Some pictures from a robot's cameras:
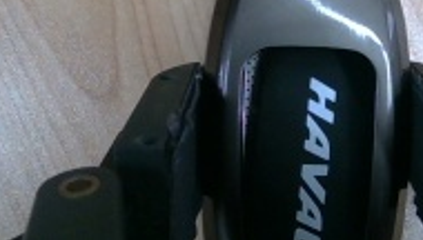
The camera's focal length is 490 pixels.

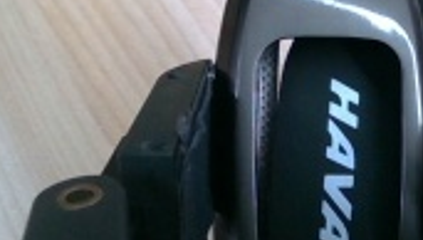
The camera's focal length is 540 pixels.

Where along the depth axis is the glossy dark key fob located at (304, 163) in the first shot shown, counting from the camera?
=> 8.5 centimeters
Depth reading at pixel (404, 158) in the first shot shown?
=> 8.3 centimeters
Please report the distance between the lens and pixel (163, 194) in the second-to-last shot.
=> 7.1 centimeters
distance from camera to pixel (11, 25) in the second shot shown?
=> 22.5 centimeters
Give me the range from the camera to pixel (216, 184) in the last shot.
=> 9.0 centimeters
